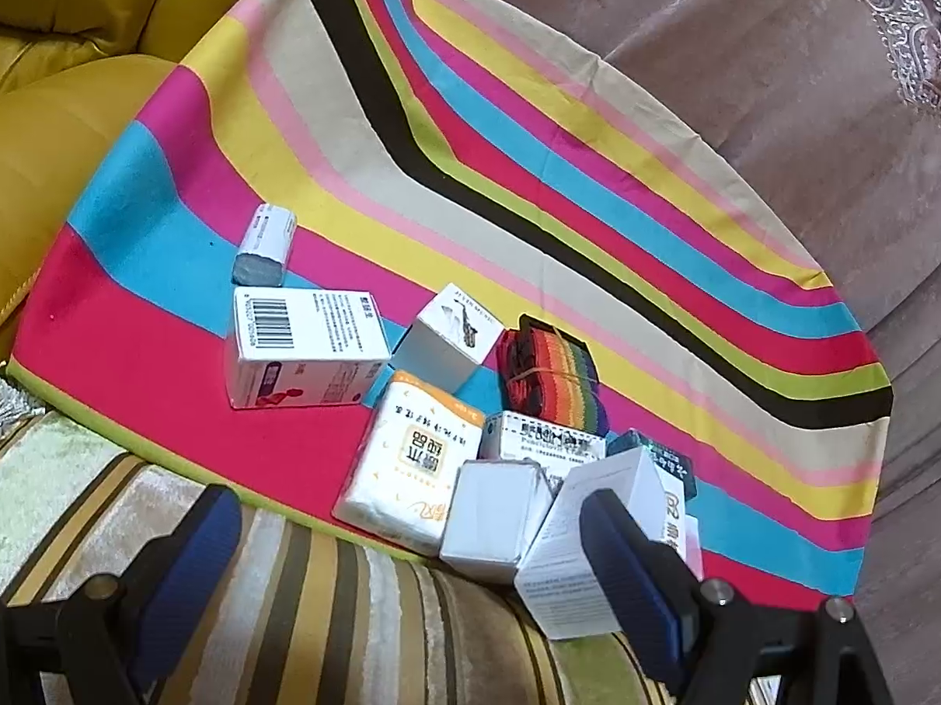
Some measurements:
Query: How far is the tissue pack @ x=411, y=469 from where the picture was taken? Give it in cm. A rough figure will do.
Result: That's 20 centimetres.
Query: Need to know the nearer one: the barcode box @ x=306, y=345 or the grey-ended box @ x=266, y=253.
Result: The barcode box sits closer.
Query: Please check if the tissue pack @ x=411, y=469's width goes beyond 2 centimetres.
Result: Yes.
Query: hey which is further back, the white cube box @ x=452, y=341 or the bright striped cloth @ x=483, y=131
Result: That would be the bright striped cloth.
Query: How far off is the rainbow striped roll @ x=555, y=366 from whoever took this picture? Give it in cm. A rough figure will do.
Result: Estimated at 27 centimetres.
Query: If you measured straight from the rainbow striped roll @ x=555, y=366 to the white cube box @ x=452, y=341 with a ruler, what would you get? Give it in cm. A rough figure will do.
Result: approx 7 centimetres
